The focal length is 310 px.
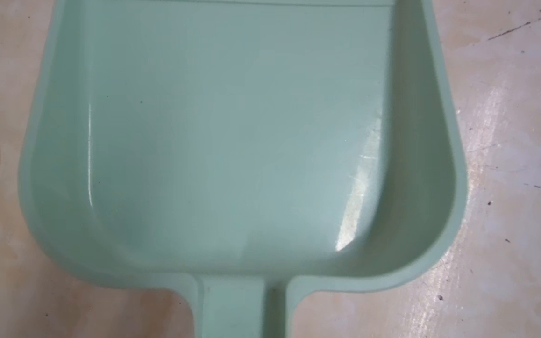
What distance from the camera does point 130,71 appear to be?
12.8cm

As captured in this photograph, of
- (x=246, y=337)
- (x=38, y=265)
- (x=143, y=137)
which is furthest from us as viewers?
(x=38, y=265)

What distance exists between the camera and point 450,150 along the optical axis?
0.352 feet

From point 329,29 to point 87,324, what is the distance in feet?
0.720

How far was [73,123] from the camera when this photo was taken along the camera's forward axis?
11.3cm

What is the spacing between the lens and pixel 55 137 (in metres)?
0.103

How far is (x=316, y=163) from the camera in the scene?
0.129 m

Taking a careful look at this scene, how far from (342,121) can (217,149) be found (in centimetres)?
5.2

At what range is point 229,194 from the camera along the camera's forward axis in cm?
12.3

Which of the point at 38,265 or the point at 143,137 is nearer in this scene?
the point at 143,137

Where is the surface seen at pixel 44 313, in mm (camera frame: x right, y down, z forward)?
(-158, 94, 195)

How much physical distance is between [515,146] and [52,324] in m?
0.316

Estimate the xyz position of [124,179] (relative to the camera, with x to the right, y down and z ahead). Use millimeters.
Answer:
(-58, 4, 119)

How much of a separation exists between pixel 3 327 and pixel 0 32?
0.219 meters

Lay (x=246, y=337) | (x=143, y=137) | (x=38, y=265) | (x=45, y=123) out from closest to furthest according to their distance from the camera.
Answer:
(x=246, y=337) < (x=45, y=123) < (x=143, y=137) < (x=38, y=265)

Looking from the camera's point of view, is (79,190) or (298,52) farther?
(298,52)

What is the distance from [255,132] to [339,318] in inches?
4.89

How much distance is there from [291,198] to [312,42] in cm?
6.3

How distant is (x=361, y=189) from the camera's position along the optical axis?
0.421 feet

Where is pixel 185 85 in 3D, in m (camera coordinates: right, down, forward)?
(-0.036, -0.032, 0.130)

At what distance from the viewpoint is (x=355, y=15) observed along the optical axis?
145mm

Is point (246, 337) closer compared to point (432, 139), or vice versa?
point (246, 337)

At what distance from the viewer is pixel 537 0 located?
0.741ft
